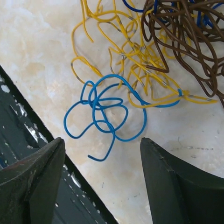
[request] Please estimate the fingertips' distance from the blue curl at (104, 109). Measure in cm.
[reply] 4.4 cm.
